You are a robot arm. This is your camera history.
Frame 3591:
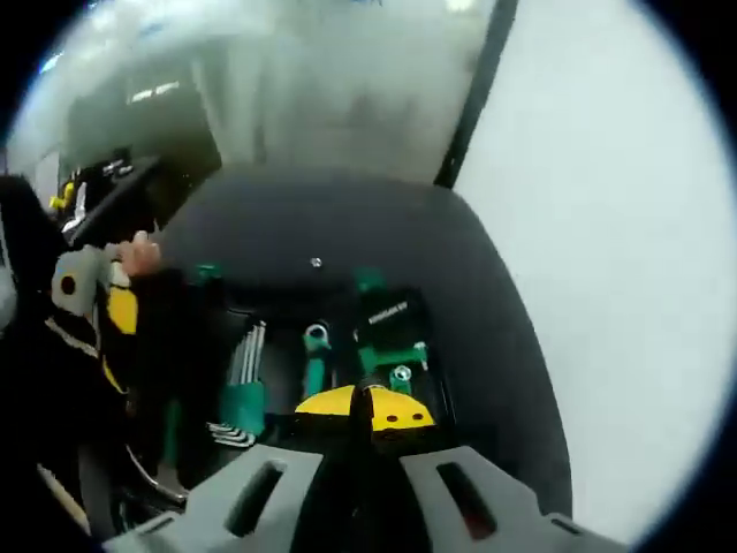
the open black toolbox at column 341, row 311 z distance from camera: 26.4 centimetres
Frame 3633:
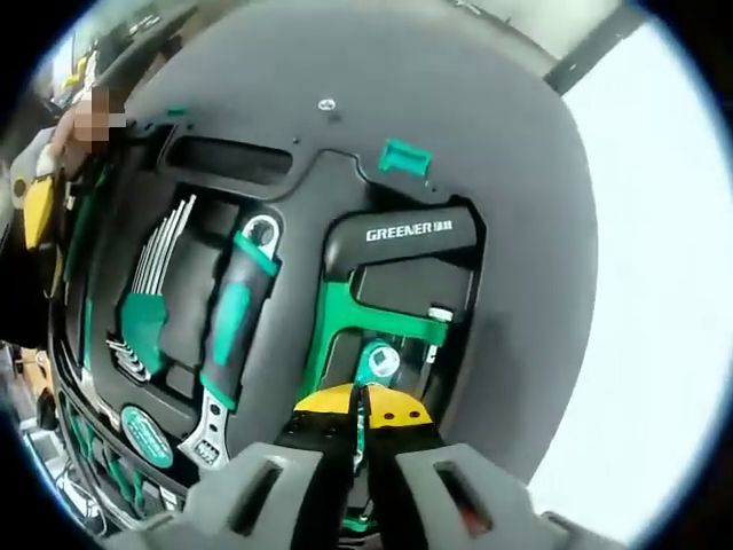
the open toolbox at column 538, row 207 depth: 18.8 centimetres
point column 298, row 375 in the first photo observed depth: 20.7 centimetres
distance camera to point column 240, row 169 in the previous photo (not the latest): 52.3 centimetres
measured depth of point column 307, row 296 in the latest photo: 12.2 centimetres
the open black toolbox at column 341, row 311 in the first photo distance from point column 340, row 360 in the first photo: 5.7 centimetres
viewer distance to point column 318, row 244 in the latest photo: 12.6 centimetres
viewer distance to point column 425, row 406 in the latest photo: 12.6 centimetres
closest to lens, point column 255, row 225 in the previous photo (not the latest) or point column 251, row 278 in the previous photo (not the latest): Point column 251, row 278 in the previous photo (not the latest)
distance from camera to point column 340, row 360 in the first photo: 22.6 centimetres
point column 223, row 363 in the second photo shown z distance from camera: 11.0 centimetres
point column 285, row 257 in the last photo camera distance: 12.3 centimetres
